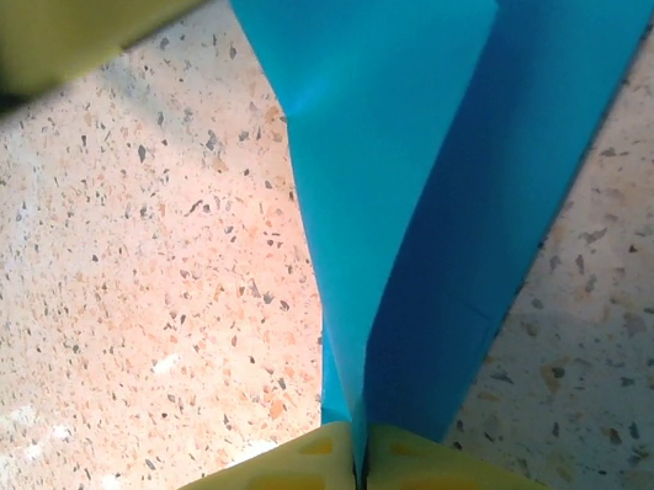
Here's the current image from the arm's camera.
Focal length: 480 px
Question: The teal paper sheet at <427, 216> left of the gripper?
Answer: Nope.

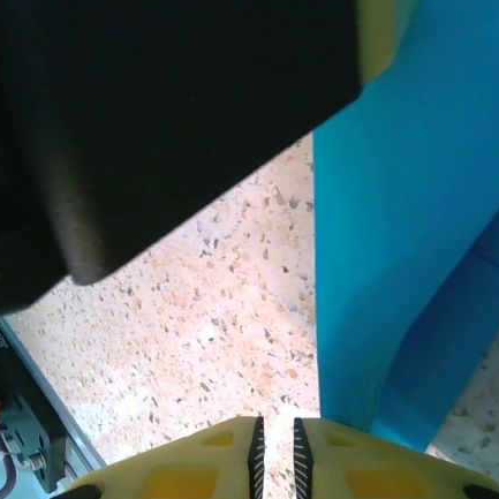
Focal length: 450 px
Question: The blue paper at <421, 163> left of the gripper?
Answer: Nope.

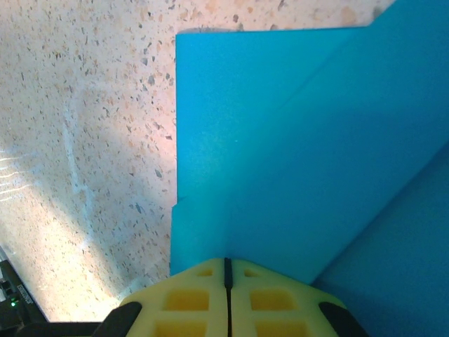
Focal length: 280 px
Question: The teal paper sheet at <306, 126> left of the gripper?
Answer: Nope.

